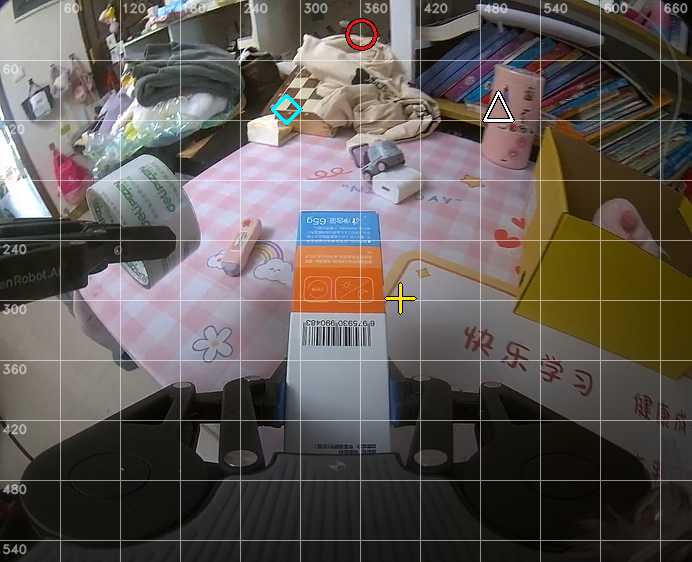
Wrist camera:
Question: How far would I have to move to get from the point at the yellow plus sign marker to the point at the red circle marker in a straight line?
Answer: 72.9 centimetres

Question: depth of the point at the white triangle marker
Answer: 39.5 centimetres

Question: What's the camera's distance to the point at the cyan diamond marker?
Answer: 52.5 centimetres

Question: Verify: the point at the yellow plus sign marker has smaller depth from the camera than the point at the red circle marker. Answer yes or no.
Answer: Yes

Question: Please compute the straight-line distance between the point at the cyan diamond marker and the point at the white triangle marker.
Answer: 36.8 centimetres

